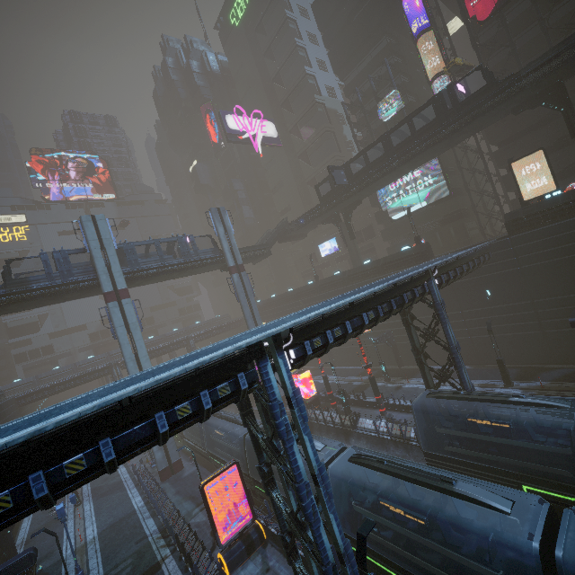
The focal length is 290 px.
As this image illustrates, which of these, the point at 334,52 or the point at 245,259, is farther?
the point at 334,52

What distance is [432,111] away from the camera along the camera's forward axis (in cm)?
4391

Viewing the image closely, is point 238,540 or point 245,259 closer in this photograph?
point 238,540

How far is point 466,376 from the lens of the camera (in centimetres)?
1903

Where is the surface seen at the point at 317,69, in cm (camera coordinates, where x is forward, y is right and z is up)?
(5850, 612, 4433)

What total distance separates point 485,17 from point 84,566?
5996 cm

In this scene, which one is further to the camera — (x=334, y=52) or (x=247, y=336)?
(x=334, y=52)

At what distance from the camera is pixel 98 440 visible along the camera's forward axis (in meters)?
7.25

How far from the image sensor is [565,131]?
95.8 ft

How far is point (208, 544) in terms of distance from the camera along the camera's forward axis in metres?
18.0

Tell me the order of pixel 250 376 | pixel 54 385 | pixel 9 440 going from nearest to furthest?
pixel 9 440
pixel 250 376
pixel 54 385

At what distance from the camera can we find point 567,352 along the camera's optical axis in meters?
24.8

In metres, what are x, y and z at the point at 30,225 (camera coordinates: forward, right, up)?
(79.25, -70.71, 16.96)

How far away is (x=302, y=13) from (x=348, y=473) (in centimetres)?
8097

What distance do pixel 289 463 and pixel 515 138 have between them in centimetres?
4176

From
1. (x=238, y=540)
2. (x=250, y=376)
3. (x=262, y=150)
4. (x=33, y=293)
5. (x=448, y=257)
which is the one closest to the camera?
(x=250, y=376)

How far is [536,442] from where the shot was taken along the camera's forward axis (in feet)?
43.1

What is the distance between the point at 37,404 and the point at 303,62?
90746 millimetres

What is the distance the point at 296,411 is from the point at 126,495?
2761cm

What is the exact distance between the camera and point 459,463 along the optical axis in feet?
50.3

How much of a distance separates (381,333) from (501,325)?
12.6m

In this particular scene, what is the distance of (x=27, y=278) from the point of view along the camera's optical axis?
2595 cm

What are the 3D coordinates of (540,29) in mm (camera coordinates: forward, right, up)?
(27812, 24466, 24988)
